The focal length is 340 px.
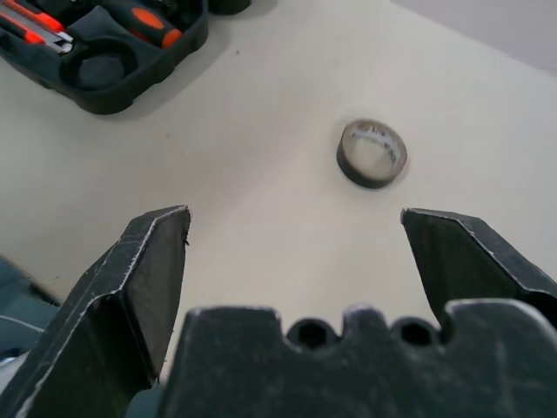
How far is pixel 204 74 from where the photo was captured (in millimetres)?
299

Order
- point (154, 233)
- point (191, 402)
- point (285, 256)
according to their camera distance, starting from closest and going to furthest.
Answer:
point (191, 402)
point (154, 233)
point (285, 256)

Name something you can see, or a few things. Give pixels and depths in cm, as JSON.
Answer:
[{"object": "tape roll", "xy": [372, 154], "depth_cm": 27.0}]

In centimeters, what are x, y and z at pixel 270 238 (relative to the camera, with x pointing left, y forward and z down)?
(0.5, 24.4, 2.2)

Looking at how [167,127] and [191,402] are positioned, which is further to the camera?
[167,127]

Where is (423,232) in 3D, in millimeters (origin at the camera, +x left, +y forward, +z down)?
(-39, 93, 7)

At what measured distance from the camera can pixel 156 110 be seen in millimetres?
279

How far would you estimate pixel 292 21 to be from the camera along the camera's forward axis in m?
0.34

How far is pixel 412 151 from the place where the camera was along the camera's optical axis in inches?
11.28

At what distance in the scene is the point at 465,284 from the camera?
74 mm

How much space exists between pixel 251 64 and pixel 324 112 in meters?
0.08

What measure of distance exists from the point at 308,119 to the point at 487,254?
0.781 feet

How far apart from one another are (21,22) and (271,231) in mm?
261

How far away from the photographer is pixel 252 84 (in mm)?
299

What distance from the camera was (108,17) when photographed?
0.924 ft

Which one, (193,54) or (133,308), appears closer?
(133,308)

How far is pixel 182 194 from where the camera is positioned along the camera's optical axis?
251mm

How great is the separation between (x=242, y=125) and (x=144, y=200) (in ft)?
0.32
